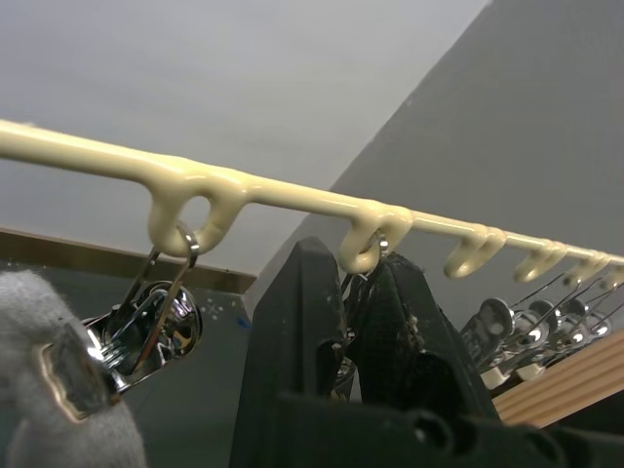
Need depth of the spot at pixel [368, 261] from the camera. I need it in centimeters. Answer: 9.1 cm
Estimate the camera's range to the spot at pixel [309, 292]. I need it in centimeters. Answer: 7.3 cm
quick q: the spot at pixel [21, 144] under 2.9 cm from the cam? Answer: no
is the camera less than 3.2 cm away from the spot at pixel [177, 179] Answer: no
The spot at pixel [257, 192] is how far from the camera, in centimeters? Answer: 7.5 cm
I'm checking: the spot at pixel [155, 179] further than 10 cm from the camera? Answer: no
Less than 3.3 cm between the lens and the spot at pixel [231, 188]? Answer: no
